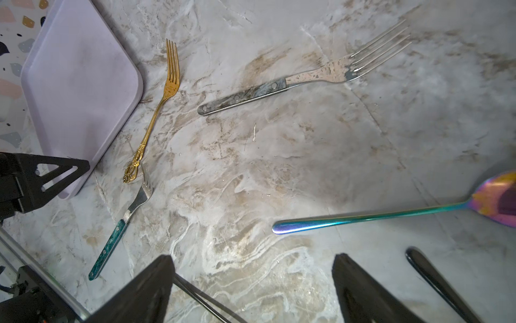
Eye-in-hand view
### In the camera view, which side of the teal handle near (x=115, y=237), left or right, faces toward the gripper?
right

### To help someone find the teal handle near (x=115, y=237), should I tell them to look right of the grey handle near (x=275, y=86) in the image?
no

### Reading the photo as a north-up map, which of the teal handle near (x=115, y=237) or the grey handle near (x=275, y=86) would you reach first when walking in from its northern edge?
the grey handle

